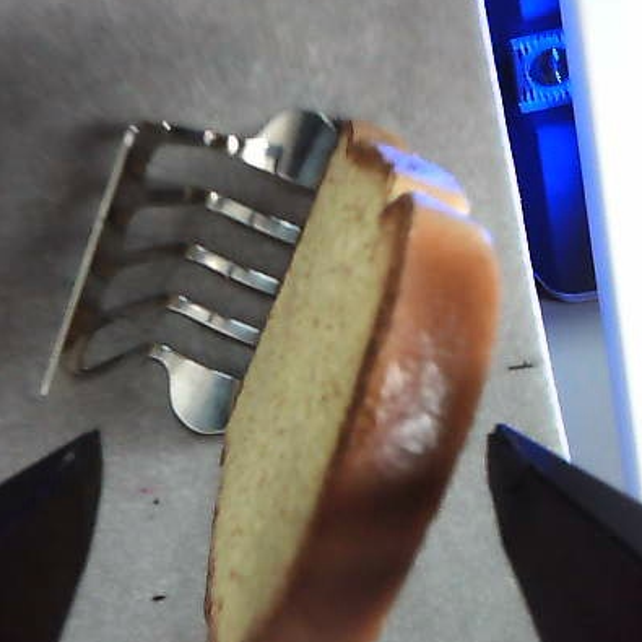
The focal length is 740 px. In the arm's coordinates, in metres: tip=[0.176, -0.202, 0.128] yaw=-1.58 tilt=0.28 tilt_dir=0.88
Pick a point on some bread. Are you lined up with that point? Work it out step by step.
Bread: pixel (332, 418)
Where the gripper would land: (294, 452)
Gap right in the image ≈ 0.010 m
Gap up in the image ≈ 0.015 m
Image right, in the arm's axes = (cos(yaw), sin(yaw)) = (cos(-1.58), sin(-1.58)) = (-0.009, -1.000)
Image up, in the arm's axes = (-sin(yaw), cos(yaw)) = (1.000, -0.009)
Move = gap right × image right + gap up × image up = 0.010 × (-0.009, -1.000) + 0.015 × (1.000, -0.009) = (0.015, -0.010) m
Target = tip + move = (0.176, -0.202) + (0.015, -0.010) = (0.191, -0.212) m
Length of the move = √(0.015² + (-0.010)²) = 0.018 m
Lined up (within 0.02 m)? 0.018 < 0.02, so yes
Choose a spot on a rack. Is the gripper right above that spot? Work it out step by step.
Rack: pixel (215, 319)
Where the gripper would land: (294, 452)
Gap right in the image ≈ -0.054 m
Gap up in the image ≈ -0.001 m
Image right, in the arm's axes = (cos(yaw), sin(yaw)) = (cos(-1.58), sin(-1.58)) = (-0.009, -1.000)
Image up, in the arm's axes = (-sin(yaw), cos(yaw)) = (1.000, -0.009)
Move = gap right × image right + gap up × image up = -0.054 × (-0.009, -1.000) + (-0.001) × (1.000, -0.009) = (-0.001, 0.054) m
Target = tip + move = (0.176, -0.202) + (-0.001, 0.054) = (0.175, -0.148) m
Length of the move = √((-0.001)² + 0.054²) = 0.054 m
Lined up (within 0.02 m)? 0.054 ≥ 0.02, so no
